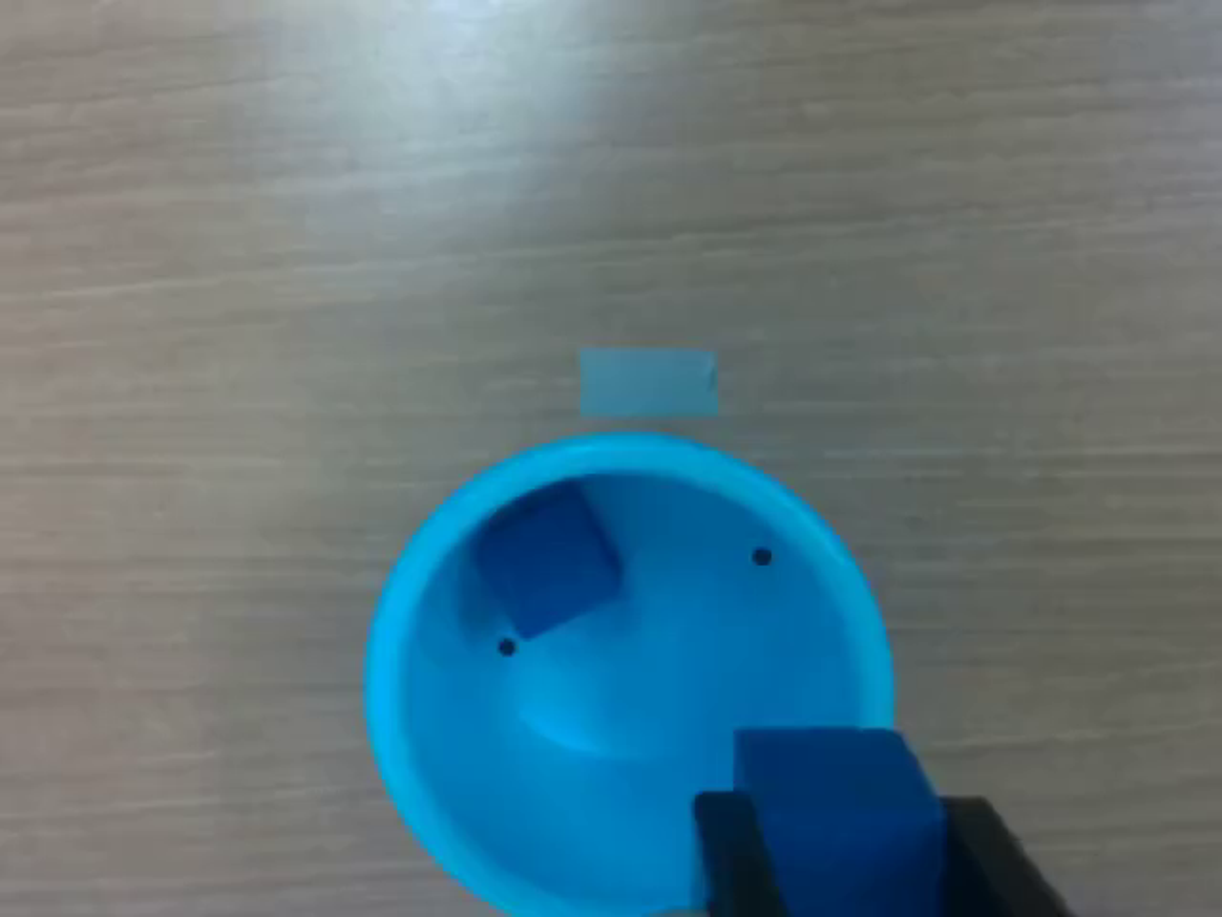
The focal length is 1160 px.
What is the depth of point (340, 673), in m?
0.300
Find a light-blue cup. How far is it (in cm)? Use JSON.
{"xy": [545, 765], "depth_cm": 28.2}
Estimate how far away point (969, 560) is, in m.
0.289
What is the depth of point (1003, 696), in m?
0.294
